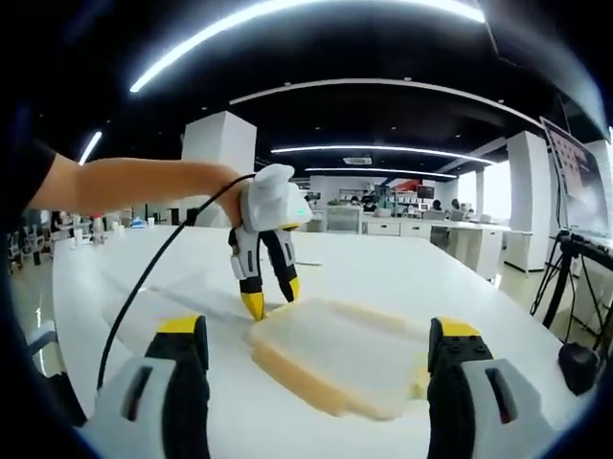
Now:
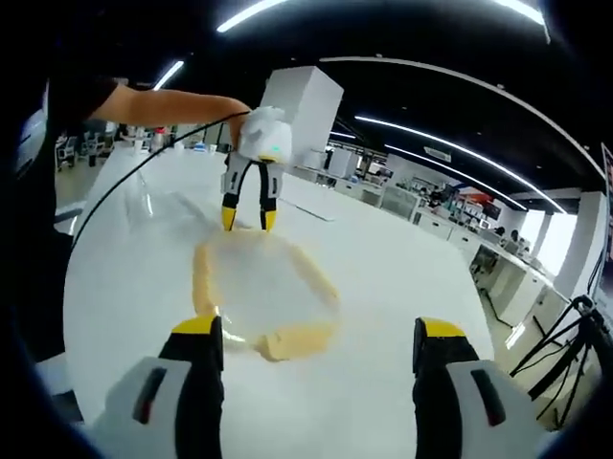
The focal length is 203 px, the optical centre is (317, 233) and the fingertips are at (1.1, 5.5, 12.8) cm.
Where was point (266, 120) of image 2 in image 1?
[284, 184]
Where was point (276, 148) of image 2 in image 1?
[301, 212]
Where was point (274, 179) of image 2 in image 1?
[286, 244]
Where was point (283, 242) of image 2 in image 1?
[319, 302]
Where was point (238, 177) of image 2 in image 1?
[253, 255]
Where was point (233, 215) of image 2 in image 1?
[262, 299]
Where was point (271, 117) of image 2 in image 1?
[285, 179]
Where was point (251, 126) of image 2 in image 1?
[268, 194]
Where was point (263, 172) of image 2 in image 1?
[272, 241]
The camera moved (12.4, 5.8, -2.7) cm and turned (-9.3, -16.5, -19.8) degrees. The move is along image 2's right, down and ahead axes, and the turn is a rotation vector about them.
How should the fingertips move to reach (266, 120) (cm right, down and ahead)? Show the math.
In image 1: (284, 184)
Lens distortion: too large to triangulate
Estimated depth ≈ 22.8 cm
Right of the camera ≈ -6.6 cm
Down from the camera ≈ -14.7 cm
From the fingertips = (right, down, depth) − fingertips = (-6.6, -14.7, 22.8) − (1.1, 5.5, 12.8) = (-7.7, -20.2, 10.0) cm
Between the fingers? no
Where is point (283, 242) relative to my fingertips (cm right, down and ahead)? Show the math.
In image 1: (319, 302)
Lens distortion: small
Corrected for the turn = (319, 302) rotated by (9.3, 16.5, 19.8) degrees = (359, 275)
Disparity in x = 359 − 283 = 76 px
Pixels from centre = 359 − 317 = 42 px
Depth = (focal length × move right − pixels from centre × move ahead) / disparity = (203 × 12.4 − 42 × (-2.7)) / 76 = (2517.2 − (-113.4)) / 76 = 2630.6 / 76 = 34.6 cm
Right of the camera = (x − centre x) × depth / focal length = (283 − 317) × 34.6 / 203 = -5.8 cm
Down from the camera = (y − centre y) × depth / focal length = (242 − 233) × 34.6 / 203 = 1.5 cm
From the fingertips = (right, down, depth) − fingertips = (-5.8, 1.5, 34.6) − (1.1, 5.5, 12.8) = (-6.9, -4.0, 21.8) cm
Between the fingers? no
